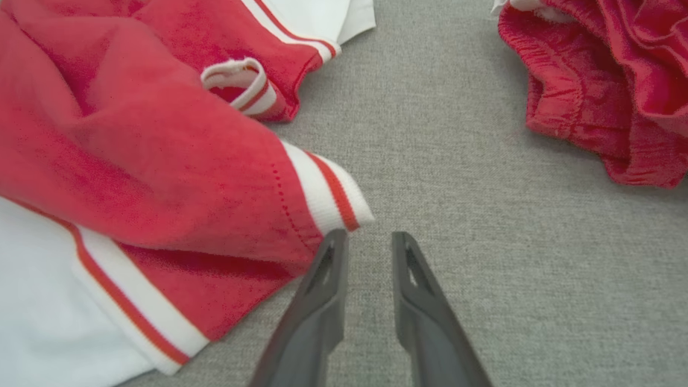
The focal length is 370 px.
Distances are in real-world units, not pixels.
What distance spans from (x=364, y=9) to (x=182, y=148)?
17.5 centimetres

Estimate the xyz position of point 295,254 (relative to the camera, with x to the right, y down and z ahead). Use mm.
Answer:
(-13, 17, 101)

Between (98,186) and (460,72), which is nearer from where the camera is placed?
(98,186)

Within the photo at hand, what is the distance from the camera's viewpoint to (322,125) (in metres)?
0.178

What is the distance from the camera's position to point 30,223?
0.145m

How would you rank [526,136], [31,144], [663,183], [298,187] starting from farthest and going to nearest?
1. [526,136]
2. [663,183]
3. [31,144]
4. [298,187]

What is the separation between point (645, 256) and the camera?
0.138 metres

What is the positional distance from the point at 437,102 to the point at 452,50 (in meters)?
0.053

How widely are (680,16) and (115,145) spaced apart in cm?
18.2

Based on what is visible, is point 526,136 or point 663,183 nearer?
point 663,183

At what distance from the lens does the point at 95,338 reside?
0.120 meters

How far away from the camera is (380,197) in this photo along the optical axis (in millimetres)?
152

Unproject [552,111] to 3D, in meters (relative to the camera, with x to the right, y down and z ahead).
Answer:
(0.089, -0.035, 0.154)

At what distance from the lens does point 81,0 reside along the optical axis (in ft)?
0.592

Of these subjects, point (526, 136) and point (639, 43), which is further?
point (526, 136)

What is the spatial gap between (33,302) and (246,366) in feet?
0.264

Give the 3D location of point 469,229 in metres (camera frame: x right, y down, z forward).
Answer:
(0.050, 0.014, 0.144)

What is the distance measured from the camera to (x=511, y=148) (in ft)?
0.558

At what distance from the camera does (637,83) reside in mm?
124

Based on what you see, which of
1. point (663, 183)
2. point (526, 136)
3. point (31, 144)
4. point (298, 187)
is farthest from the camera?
point (526, 136)

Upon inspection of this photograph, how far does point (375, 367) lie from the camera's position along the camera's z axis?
11.4 cm

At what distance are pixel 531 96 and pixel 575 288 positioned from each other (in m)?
0.096

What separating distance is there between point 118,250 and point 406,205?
0.103 metres
